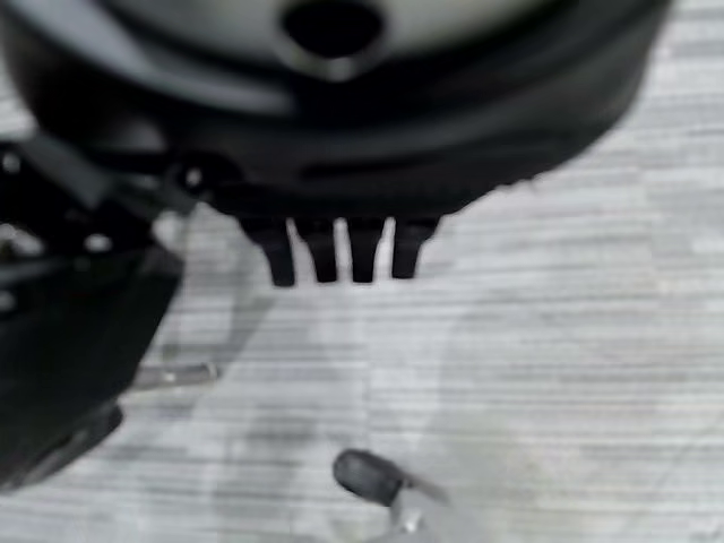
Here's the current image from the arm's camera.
<question>What's the depth to the point at [324, 214]? Roughly is fine.</question>
<answer>8 cm</answer>
<question>Say the depth of the point at [542, 416]. Roughly is fine.</question>
<answer>51 cm</answer>
<question>Estimate the distance from the camera to the point at [574, 309]. Roughly is fine.</question>
<answer>53 cm</answer>
<question>Report the depth value at the point at [111, 526]. Roughly is fine.</question>
<answer>64 cm</answer>
<question>Is the point at [560, 352] nearer to the camera than the point at [283, 63], or the other way round?</question>
<answer>the point at [283, 63]</answer>
